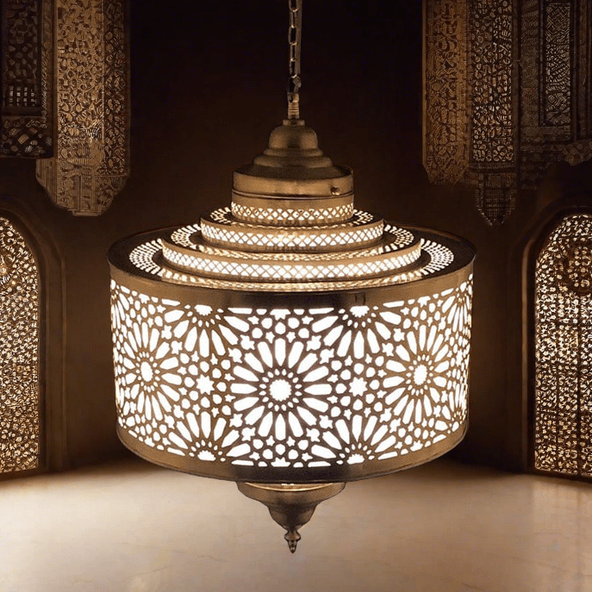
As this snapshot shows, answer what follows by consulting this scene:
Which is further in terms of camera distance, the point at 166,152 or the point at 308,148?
the point at 166,152

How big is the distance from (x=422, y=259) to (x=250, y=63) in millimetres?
4808

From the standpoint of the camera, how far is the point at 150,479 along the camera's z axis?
7554mm

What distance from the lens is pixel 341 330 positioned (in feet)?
8.90

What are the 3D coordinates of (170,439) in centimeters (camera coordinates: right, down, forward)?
(-25, 28, 282)

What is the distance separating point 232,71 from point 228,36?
18cm

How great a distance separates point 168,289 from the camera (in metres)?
2.78

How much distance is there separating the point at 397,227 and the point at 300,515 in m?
0.72

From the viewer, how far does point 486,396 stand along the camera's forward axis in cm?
769

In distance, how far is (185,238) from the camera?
305 cm

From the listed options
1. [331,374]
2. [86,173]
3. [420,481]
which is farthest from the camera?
[420,481]

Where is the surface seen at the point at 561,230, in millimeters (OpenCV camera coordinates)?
(1343, -331, 7312)

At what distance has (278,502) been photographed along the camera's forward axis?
2.83 meters

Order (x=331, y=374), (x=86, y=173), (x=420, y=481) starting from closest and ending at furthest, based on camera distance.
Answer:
1. (x=331, y=374)
2. (x=86, y=173)
3. (x=420, y=481)

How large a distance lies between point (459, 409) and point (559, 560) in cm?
371

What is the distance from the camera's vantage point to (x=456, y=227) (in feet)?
25.0

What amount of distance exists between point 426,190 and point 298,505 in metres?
4.98

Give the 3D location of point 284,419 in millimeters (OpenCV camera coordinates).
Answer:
(-21, 232, 2709)

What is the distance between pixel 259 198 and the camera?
2.93 meters

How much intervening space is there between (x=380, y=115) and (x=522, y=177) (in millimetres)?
1378

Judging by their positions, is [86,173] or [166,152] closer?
[86,173]

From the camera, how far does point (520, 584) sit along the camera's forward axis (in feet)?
20.4

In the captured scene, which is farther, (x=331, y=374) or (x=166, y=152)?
(x=166, y=152)
